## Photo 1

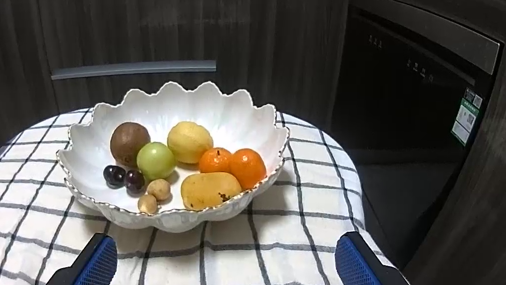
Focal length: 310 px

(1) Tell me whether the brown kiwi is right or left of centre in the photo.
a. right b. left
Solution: b.
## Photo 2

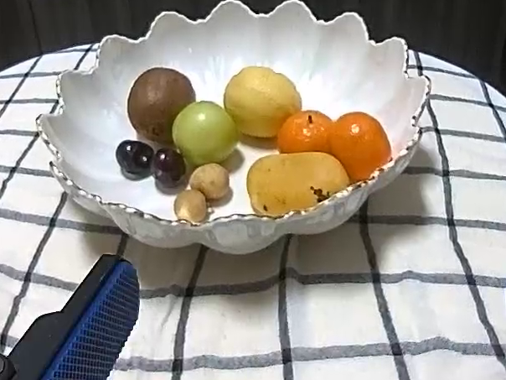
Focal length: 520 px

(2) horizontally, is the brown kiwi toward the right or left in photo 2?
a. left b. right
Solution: a.
